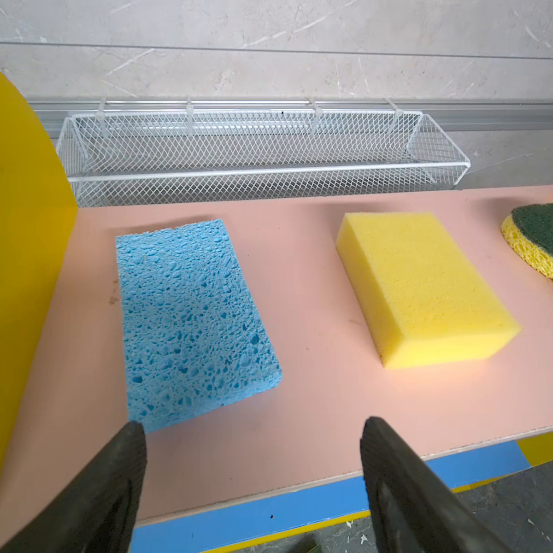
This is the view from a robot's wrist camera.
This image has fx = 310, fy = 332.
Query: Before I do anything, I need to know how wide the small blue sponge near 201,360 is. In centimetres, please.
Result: Around 7.2 cm across.
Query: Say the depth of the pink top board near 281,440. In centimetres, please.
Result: Estimated at 14.9 cm.
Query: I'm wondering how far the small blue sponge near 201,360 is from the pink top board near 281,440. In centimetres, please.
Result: Approximately 5.3 cm.
